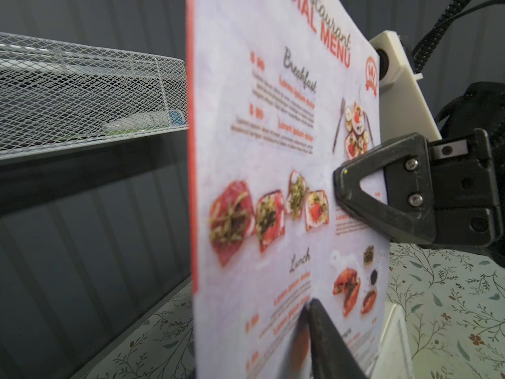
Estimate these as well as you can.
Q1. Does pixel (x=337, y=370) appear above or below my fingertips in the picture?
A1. below

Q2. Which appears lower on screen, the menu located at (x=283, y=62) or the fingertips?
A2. the fingertips

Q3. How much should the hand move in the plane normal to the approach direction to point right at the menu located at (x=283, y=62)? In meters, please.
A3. right 0.003 m, up 0.092 m

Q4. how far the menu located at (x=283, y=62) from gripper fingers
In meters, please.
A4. around 0.095 m

